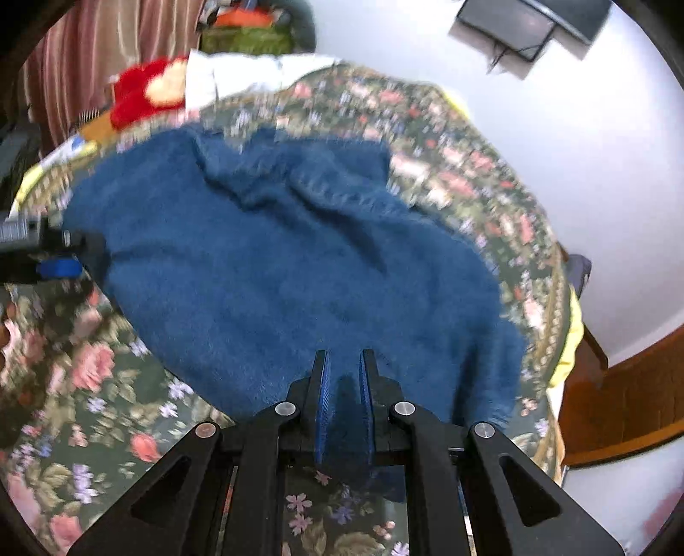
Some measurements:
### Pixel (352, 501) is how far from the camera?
Roughly 0.129 meters.

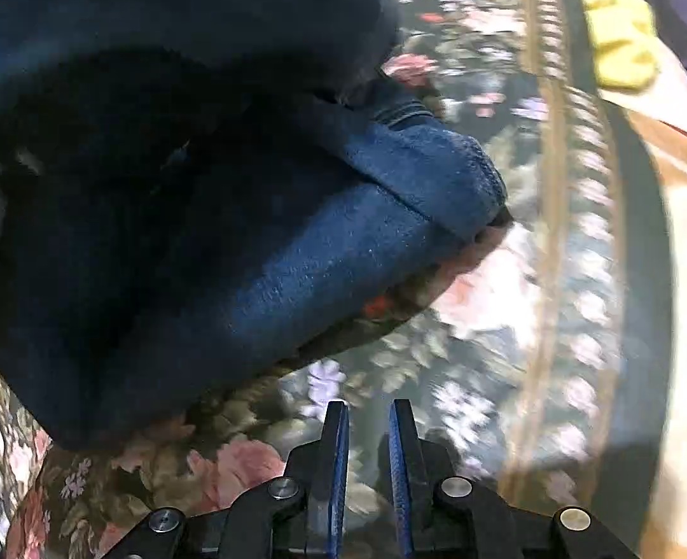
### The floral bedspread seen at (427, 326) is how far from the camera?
Roughly 0.173 meters.

